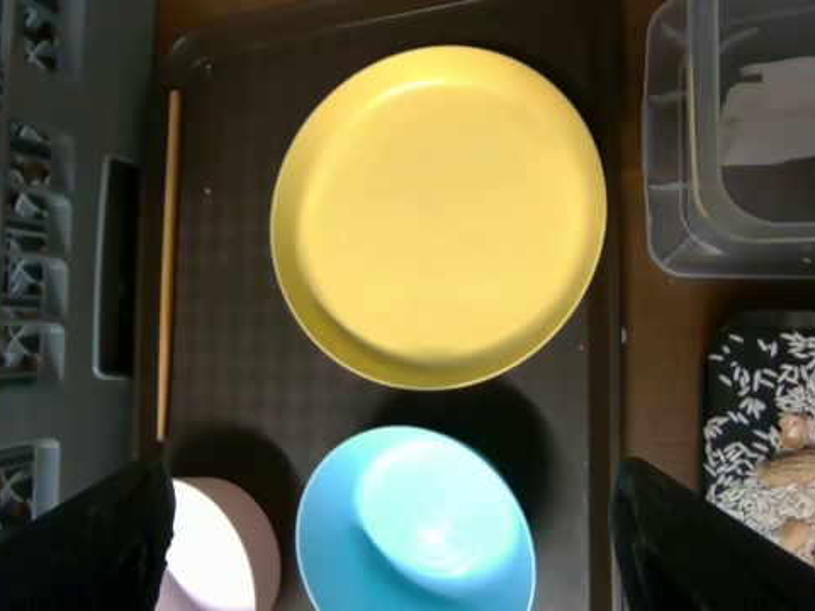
After a quarter turn to the left, which edge would the dark brown tray located at (267,404) be closer to, the top or bottom?
Answer: bottom
Swinging the camera right or left: which one points it more away from the dark brown tray located at (267,404)?
Answer: right
